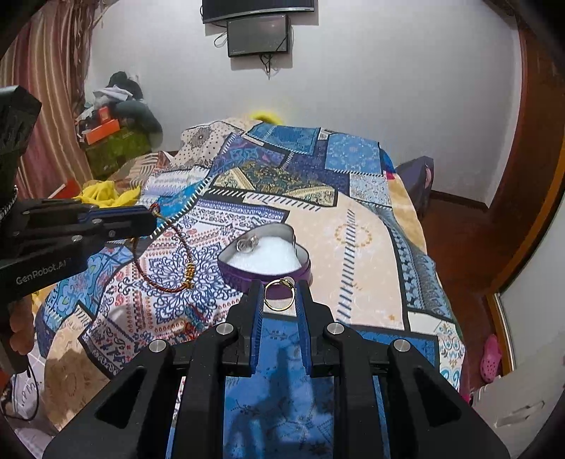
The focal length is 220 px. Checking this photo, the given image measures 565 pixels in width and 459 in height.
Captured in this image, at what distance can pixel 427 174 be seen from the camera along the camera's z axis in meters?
1.12

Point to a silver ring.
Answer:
(247, 244)

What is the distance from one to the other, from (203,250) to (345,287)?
0.20 m

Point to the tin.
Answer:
[268,272]

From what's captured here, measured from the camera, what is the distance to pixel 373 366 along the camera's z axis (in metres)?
0.06

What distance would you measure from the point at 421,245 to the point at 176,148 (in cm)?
184.7

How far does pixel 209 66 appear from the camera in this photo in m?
1.15

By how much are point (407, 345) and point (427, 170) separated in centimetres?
146.8

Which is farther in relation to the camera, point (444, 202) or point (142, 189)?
point (444, 202)

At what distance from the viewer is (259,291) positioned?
0.355 ft

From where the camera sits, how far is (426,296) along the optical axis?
0.20m

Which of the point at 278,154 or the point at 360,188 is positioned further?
the point at 278,154

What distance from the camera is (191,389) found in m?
0.05

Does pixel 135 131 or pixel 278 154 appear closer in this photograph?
pixel 278 154

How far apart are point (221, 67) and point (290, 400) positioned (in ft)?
5.49

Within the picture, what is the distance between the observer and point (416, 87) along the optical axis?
0.97 m

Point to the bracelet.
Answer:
(166,261)

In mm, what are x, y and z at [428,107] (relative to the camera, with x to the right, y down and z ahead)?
(1054, -863, 1038)

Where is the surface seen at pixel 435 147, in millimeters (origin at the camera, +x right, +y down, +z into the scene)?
(1190, -638, 1206)

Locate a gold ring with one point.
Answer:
(280, 299)

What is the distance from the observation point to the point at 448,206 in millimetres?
1421
